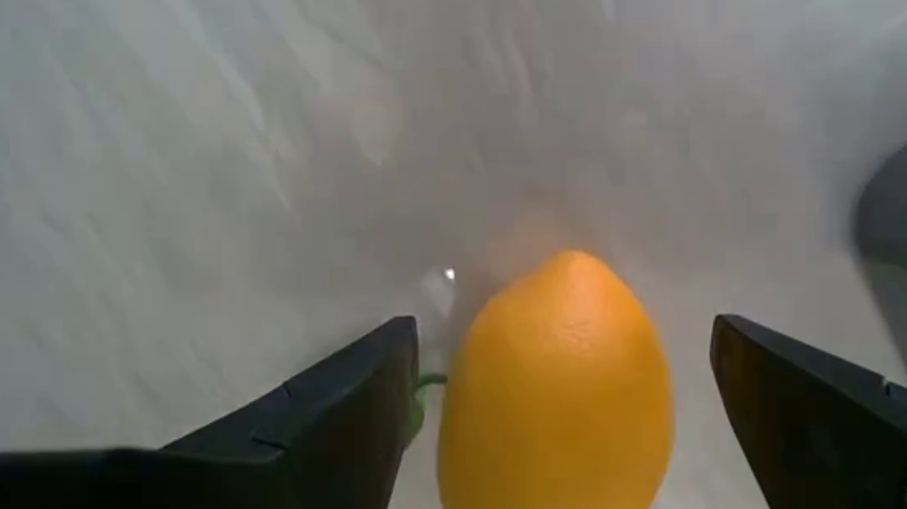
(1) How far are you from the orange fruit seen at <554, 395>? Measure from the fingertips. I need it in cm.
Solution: 1.6 cm
